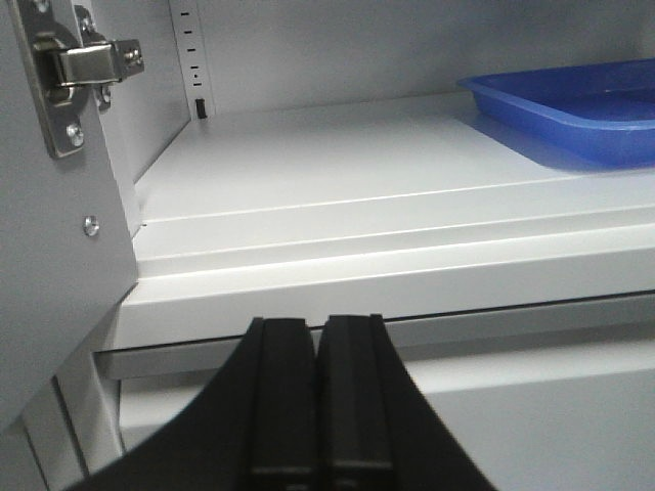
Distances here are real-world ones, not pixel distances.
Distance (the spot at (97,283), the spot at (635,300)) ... 25 centimetres
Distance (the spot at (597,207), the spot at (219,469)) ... 26 centimetres
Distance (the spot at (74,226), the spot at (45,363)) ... 5 centimetres
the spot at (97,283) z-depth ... 21 centimetres
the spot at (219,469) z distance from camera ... 6 centimetres
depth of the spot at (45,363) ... 17 centimetres
